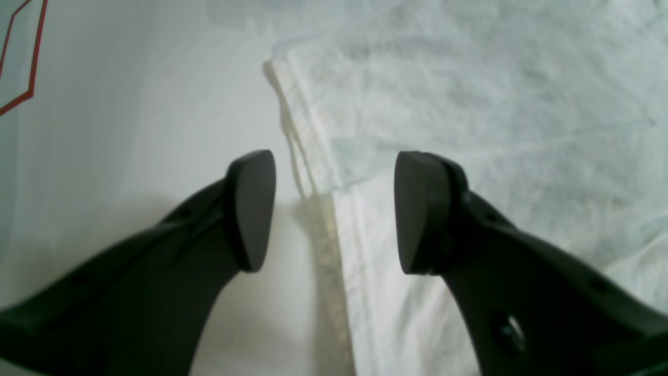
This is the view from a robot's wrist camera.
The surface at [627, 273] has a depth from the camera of 16.2 centimetres.
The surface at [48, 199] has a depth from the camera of 25.4 centimetres.
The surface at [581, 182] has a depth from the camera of 17.5 centimetres.
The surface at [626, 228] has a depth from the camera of 16.5 centimetres.
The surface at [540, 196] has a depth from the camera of 17.9 centimetres.
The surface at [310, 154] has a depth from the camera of 21.6 centimetres.
